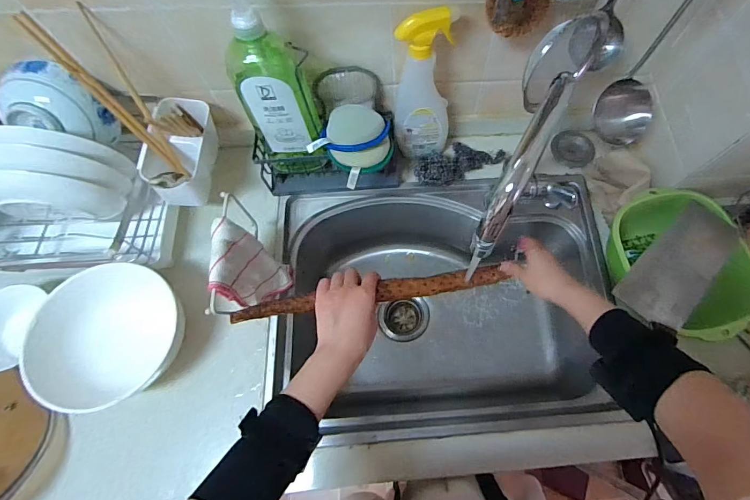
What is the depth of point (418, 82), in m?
0.57
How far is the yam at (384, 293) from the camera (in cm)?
51.6
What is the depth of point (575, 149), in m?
0.74
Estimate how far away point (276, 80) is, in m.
0.52
